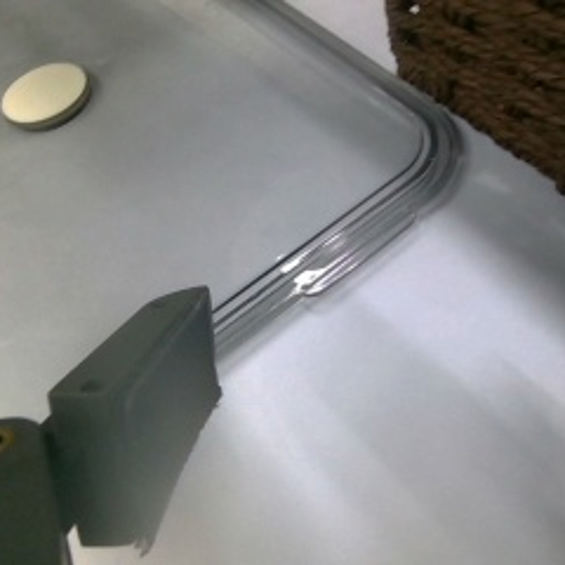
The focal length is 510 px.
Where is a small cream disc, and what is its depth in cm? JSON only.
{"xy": [45, 97], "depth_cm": 20.5}
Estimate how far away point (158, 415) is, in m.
0.07
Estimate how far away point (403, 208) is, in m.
0.16
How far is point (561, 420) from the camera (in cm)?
12.3
